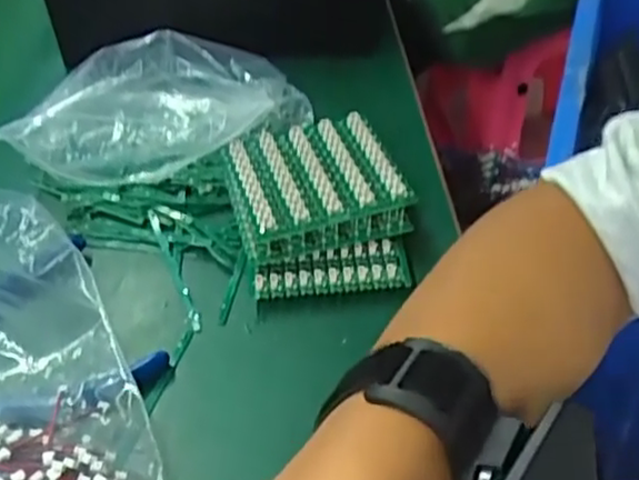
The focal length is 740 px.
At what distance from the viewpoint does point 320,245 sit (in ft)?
1.261

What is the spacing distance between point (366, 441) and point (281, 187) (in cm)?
19.3

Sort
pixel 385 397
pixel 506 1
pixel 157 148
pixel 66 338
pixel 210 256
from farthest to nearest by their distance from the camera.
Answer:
pixel 506 1 → pixel 157 148 → pixel 210 256 → pixel 66 338 → pixel 385 397

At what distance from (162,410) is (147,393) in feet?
0.043

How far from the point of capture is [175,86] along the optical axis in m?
0.463

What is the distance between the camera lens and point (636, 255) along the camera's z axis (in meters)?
0.302

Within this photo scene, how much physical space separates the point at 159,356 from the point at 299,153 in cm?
14.1

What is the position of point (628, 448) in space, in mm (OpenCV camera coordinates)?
(268, 181, 640)

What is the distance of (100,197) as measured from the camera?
440 mm

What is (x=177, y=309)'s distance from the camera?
38.2 centimetres

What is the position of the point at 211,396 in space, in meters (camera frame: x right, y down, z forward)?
(-0.051, 0.074, 0.353)

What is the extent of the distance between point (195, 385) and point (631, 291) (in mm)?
203

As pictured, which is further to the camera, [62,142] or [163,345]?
[62,142]

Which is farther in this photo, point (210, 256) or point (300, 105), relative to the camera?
point (300, 105)

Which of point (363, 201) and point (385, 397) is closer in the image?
point (385, 397)

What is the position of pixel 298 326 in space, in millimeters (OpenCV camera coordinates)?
(-11, 44, 375)

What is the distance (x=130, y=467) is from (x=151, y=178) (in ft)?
0.627

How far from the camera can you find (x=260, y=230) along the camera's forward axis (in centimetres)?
37.9

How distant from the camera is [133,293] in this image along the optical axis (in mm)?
394

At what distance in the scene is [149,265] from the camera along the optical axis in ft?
1.339

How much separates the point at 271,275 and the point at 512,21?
0.956 metres

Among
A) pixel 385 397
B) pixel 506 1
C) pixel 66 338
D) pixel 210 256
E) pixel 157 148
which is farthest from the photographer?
pixel 506 1

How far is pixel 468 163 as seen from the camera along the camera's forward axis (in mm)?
969
